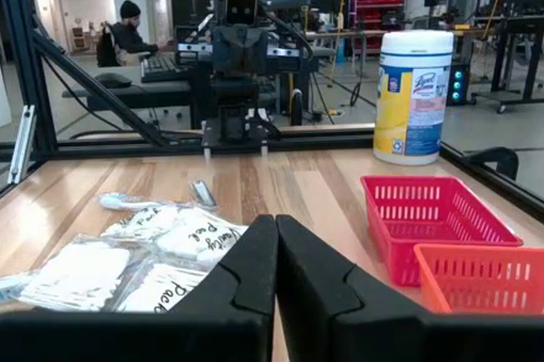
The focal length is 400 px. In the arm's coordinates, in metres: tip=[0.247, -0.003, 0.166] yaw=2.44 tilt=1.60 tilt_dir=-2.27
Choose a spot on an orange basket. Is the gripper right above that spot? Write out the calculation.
Orange basket: pixel (479, 278)
Going straight down, the gripper lands: below the picture
Gap right in the picture ≈ 0.186 m
Gap up in the picture ≈ 0.186 m
Picture right, in the arm's axes = (cos(yaw), sin(yaw)) = (cos(2.44), sin(2.44)) = (-0.764, 0.645)
Picture up, in the arm's axes = (-sin(yaw), cos(yaw)) = (-0.645, -0.764)
Move = gap right × picture right + gap up × picture up = 0.186 × (-0.764, 0.645) + 0.186 × (-0.645, -0.764) = (-0.262, -0.022) m
New position = tip + move = (0.247, -0.003) + (-0.262, -0.022) = (-0.015, -0.025) m
Length of the move = √((-0.262)² + (-0.022)²) = 0.263 m
Lined up (within 0.02 m)? 0.263 ≥ 0.02, so no
